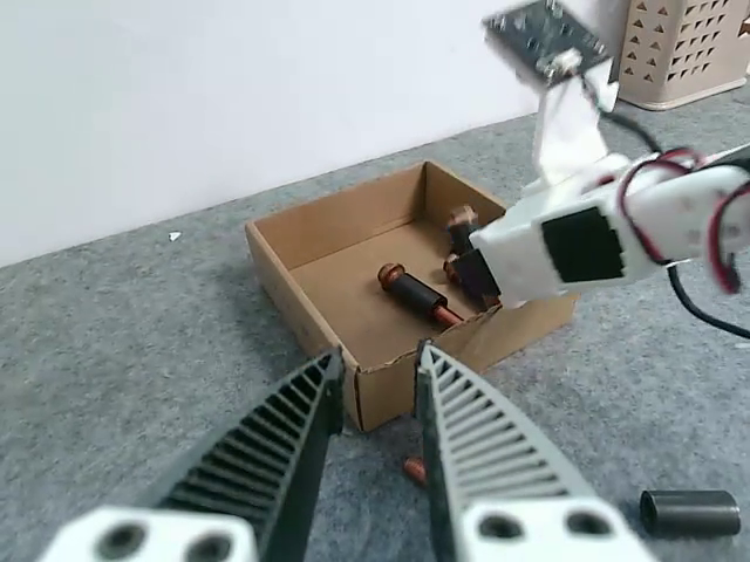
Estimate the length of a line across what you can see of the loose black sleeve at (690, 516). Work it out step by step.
True span: about 1.9 cm
Edge pixels: (690, 491), (690, 536)
Span in the image = 536 - 491 = 45 px
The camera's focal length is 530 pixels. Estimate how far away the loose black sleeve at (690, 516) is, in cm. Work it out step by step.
Distance = focal length * true span / span in the image = 530 * 1.9 / 45 = 22.4 cm
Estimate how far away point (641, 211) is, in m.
0.167
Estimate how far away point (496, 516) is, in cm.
7.9
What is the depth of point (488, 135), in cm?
54.9
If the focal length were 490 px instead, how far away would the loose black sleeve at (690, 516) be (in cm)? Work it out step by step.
Distance = focal length * true span / span in the image = 490 * 1.9 / 45 = 20.7 cm
